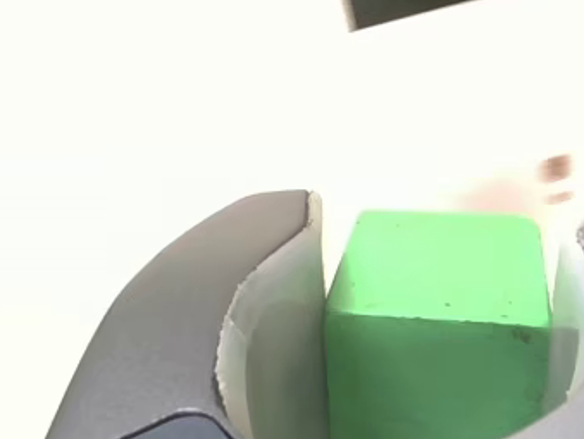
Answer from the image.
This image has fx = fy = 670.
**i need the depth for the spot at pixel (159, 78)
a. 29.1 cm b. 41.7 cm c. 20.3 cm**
a.

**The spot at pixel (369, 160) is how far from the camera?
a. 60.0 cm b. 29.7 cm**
b.

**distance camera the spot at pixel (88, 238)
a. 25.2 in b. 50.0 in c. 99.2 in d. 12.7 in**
d.

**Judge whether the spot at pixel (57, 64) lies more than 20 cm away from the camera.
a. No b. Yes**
b.

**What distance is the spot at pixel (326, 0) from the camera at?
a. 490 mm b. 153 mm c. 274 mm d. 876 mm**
c.

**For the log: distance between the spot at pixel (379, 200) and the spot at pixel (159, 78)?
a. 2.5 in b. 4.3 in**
b.

